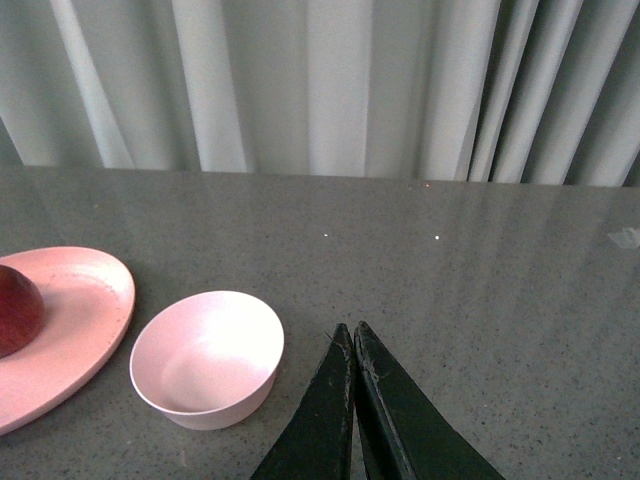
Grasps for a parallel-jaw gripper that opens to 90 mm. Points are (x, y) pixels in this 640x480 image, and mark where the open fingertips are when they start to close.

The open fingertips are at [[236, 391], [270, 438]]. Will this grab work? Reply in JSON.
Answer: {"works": true}

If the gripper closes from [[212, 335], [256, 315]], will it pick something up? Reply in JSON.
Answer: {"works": false, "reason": "slips"}

